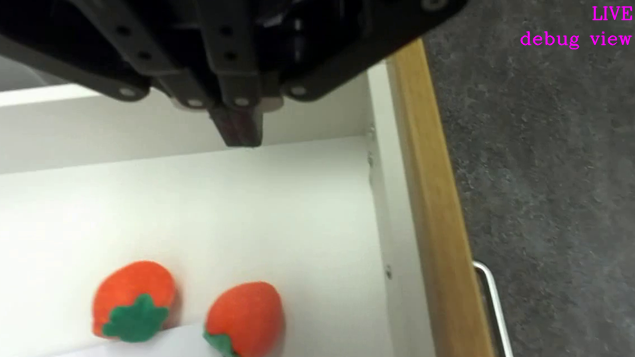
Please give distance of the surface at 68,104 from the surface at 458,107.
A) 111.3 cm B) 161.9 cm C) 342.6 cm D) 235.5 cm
A)
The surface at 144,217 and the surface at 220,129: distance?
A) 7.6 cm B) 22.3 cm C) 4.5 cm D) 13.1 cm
B)
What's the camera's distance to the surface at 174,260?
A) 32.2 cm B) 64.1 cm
A)
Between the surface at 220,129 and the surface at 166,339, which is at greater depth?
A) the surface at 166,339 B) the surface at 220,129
A)
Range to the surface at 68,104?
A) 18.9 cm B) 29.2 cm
B)
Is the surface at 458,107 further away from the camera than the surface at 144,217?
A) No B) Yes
B)
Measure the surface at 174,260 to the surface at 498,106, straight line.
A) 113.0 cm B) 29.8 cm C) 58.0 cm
A)
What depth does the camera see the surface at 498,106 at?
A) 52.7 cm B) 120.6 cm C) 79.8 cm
B)
